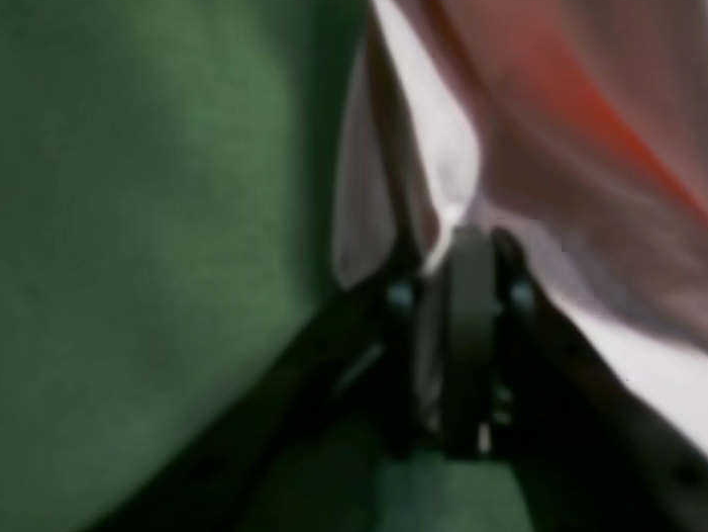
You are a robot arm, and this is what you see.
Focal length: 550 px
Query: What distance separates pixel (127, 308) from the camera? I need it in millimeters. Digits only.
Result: 103
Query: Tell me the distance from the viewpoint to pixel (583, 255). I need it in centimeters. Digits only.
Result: 12.9
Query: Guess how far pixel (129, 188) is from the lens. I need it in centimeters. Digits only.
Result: 10.5
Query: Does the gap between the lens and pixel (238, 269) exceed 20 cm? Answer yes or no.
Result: No
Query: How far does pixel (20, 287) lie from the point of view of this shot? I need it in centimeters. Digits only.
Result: 10.0
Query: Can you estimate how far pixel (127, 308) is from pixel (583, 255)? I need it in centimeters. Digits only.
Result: 9.9
